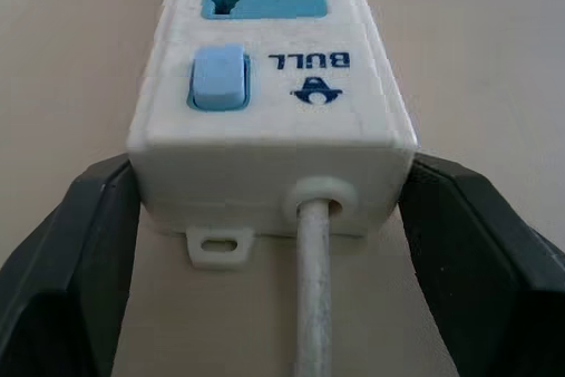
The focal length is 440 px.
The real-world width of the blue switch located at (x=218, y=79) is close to 0.4 in.
